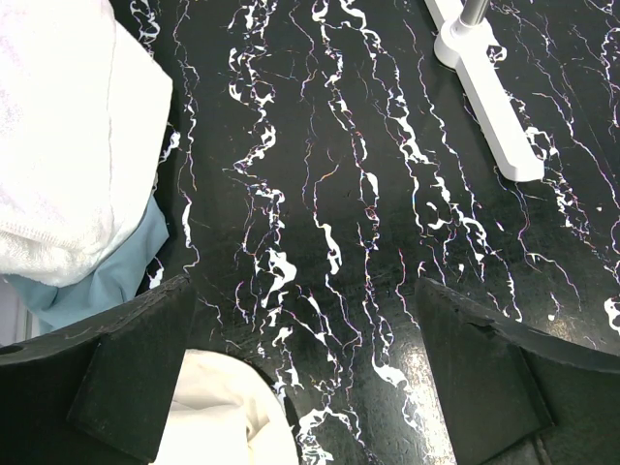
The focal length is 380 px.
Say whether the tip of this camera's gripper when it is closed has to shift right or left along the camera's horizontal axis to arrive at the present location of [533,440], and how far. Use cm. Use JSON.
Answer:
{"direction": "right", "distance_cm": 4.5}

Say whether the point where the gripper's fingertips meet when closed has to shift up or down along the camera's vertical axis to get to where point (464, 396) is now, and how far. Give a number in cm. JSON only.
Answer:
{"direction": "down", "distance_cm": 2.5}

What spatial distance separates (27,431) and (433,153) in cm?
40.2

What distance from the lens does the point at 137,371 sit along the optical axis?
9.9 centimetres

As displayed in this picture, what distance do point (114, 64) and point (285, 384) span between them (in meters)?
0.355

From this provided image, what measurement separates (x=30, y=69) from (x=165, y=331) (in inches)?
11.65

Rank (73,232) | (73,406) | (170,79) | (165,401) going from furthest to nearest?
(170,79) → (73,232) → (165,401) → (73,406)

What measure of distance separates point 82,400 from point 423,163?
38.1cm

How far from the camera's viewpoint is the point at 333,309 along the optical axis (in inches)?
14.05

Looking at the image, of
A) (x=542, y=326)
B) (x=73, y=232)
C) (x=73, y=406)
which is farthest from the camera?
(x=542, y=326)

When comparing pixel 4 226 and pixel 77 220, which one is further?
pixel 77 220

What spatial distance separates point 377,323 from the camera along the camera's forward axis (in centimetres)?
35.1

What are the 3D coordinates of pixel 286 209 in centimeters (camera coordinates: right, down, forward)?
(-2.6, -2.7, 39.1)

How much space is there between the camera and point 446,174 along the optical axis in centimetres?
39.4

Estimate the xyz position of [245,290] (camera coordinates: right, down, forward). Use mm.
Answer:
(-64, 52, 367)

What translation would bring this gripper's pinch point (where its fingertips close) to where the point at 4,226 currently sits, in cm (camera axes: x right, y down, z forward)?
(-19.8, -2.6, 9.3)

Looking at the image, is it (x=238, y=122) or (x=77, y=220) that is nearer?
(x=77, y=220)

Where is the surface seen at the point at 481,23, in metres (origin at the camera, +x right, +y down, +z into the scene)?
(0.183, -0.228, 0.400)

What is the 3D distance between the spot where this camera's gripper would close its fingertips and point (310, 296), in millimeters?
216

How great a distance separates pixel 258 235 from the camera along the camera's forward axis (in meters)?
0.383

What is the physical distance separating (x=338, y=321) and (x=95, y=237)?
0.738 feet

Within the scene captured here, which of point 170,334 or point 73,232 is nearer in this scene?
point 170,334

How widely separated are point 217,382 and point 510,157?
0.349 meters

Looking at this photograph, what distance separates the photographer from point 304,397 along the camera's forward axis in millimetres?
334

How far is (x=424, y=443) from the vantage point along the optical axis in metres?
0.318

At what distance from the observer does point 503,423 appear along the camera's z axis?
3.28 inches

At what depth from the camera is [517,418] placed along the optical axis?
0.255 feet
